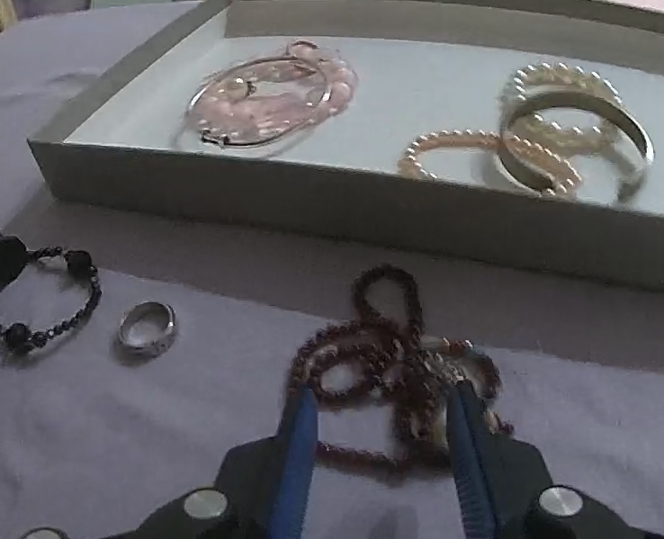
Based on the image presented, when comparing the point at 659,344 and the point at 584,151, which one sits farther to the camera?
the point at 584,151

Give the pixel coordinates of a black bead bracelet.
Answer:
[61,322]

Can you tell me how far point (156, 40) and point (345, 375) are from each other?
0.796ft

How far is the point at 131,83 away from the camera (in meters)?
0.288

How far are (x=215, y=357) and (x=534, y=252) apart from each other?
10.9 centimetres

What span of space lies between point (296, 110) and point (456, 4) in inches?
5.43

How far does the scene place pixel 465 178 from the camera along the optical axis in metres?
0.218

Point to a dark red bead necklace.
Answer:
(385, 372)

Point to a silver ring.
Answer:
(148, 328)

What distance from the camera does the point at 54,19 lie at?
0.507 m

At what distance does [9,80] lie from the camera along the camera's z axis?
0.390 m

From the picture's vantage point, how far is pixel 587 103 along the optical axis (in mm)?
229

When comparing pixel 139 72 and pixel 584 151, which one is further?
pixel 139 72

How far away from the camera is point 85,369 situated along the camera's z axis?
175 millimetres

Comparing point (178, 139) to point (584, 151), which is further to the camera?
point (178, 139)

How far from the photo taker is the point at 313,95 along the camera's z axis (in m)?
0.263

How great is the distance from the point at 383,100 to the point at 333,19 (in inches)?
4.20

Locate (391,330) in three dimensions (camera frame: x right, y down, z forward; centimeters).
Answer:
(1.8, 1.9, 17.0)

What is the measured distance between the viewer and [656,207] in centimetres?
19.4

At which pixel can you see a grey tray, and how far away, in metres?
[295,210], 0.196 metres

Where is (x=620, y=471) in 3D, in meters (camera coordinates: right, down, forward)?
(0.077, 0.055, 0.128)
